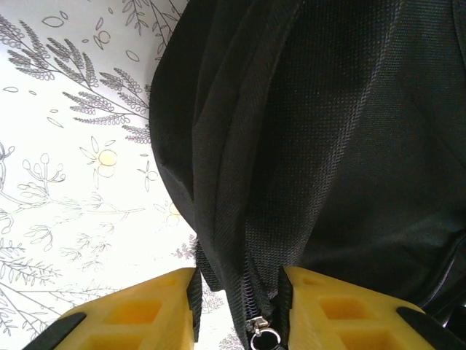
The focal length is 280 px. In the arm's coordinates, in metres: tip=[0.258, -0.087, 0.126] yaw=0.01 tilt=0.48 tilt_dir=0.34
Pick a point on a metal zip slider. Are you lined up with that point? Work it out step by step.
Metal zip slider: pixel (258, 324)
Spot straight below the gripper: (240, 279)
Error right in the image ≈ 0.005 m
Error up in the image ≈ -0.020 m
Image right, in the arm's axes = (cos(yaw), sin(yaw)) = (cos(0.01), sin(0.01)) = (1.000, 0.010)
Image up, in the arm's axes = (-sin(yaw), cos(yaw)) = (-0.010, 1.000)
Move = error right * image right + error up * image up = 0.005 * (1.000, 0.010) + (-0.020) * (-0.010, 1.000) = (0.005, -0.020) m
New position = tip + move = (0.258, -0.087) + (0.005, -0.020) = (0.263, -0.107) m
Length of the move = sqrt(0.005^2 + (-0.020)^2) = 0.021 m
Lined up (within 0.02 m)? 0.021 >= 0.02, so no
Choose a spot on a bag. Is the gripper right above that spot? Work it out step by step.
Bag: pixel (308, 120)
Spot straight below the gripper: (240, 279)
Error right in the image ≈ 0.022 m
Error up in the image ≈ 0.050 m
Image right, in the arm's axes = (cos(yaw), sin(yaw)) = (cos(0.01), sin(0.01)) = (1.000, 0.010)
Image up, in the arm's axes = (-sin(yaw), cos(yaw)) = (-0.010, 1.000)
Move = error right * image right + error up * image up = 0.022 * (1.000, 0.010) + 0.050 * (-0.010, 1.000) = (0.021, 0.050) m
New position = tip + move = (0.258, -0.087) + (0.021, 0.050) = (0.279, -0.037) m
Length of the move = sqrt(0.021^2 + 0.050^2) = 0.054 m
Lined up (within 0.02 m)? 0.054 >= 0.02, so no
